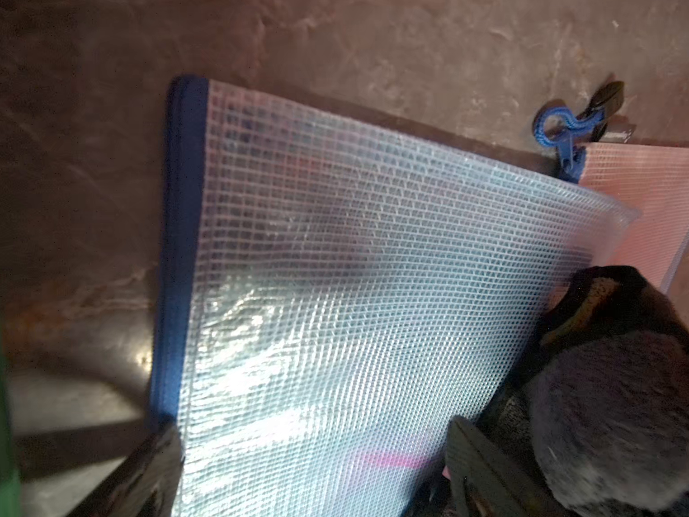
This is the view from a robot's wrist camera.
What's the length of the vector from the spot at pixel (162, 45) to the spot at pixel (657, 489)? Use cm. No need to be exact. 21cm
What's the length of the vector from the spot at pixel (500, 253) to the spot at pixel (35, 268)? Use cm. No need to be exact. 16cm
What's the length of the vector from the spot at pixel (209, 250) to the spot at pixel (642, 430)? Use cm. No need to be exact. 17cm
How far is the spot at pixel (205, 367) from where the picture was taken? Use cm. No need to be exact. 9cm
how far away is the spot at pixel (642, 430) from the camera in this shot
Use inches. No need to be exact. 5in
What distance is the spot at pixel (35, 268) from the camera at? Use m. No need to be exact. 0.06m
